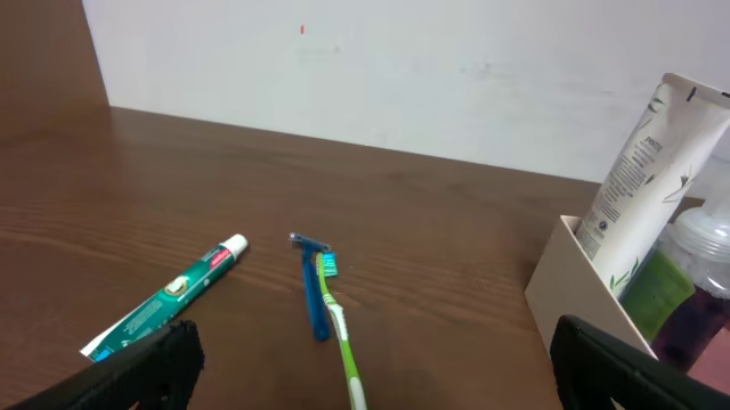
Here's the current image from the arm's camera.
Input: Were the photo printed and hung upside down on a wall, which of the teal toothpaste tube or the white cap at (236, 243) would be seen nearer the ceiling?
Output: the teal toothpaste tube
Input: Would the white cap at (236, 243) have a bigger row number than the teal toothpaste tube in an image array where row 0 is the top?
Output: no
